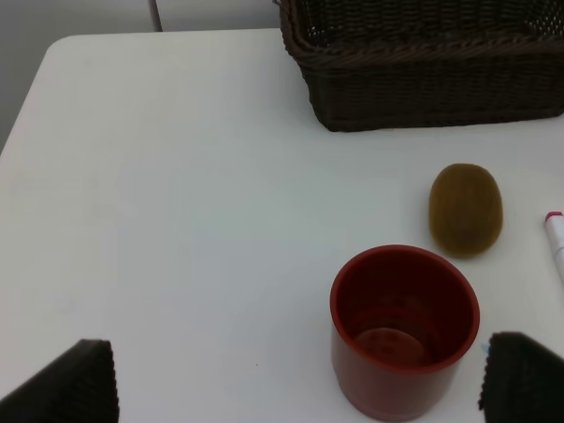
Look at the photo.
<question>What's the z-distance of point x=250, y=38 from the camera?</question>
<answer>66.4 cm</answer>
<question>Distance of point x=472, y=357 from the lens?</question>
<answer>39.6 cm</answer>
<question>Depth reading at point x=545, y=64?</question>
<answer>47.3 cm</answer>
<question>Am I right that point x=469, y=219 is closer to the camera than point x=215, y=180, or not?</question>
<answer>yes</answer>
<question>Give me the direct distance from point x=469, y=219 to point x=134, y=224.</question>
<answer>27.4 cm</answer>
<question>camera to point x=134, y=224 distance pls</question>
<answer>48.7 cm</answer>
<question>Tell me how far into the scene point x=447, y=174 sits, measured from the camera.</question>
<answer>46.4 cm</answer>
